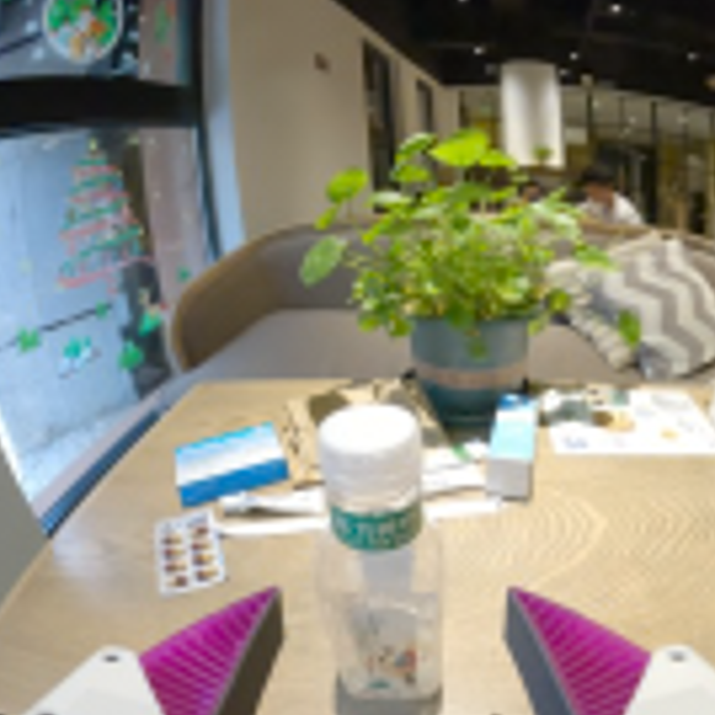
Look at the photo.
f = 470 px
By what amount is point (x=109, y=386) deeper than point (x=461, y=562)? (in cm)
90.2

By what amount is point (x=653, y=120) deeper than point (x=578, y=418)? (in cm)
416.9

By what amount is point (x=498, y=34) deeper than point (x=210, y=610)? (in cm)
379.7

